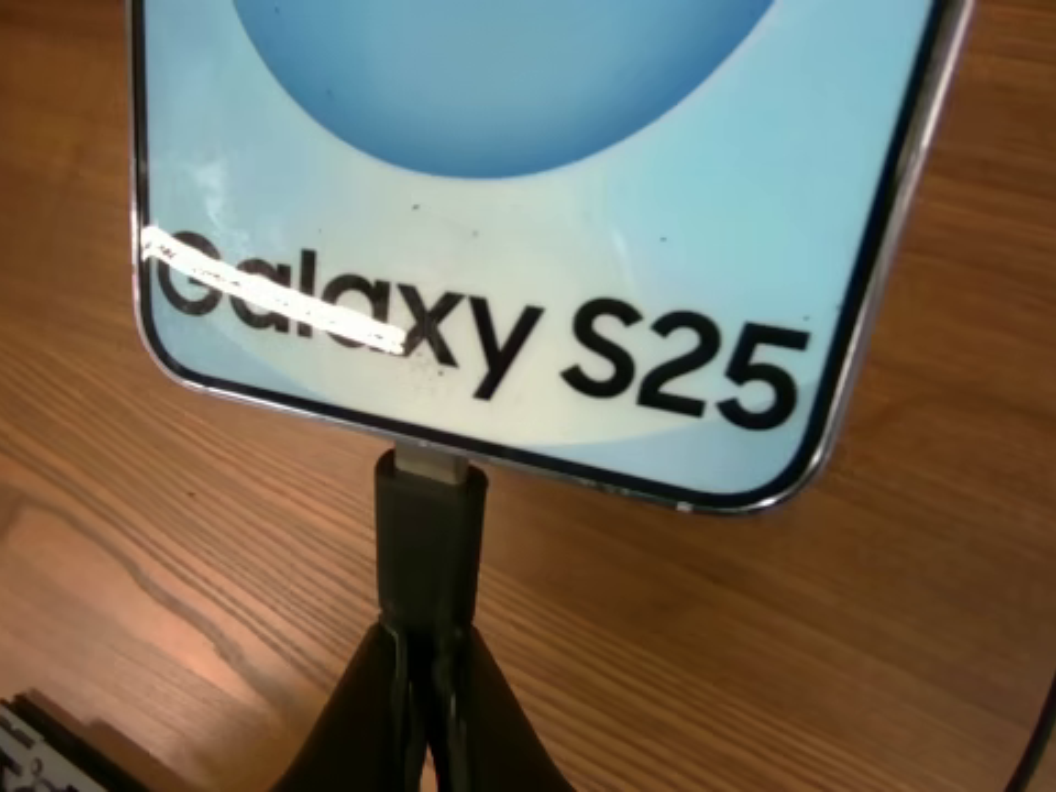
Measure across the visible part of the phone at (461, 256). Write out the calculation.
Actual span ≈ 7.2 cm
Opposite edges: (135, 256), (889, 256)
Span in the image = 889 − 135 = 754 px
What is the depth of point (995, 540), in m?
0.330
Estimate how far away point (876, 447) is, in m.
0.351
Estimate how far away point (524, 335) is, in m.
0.065
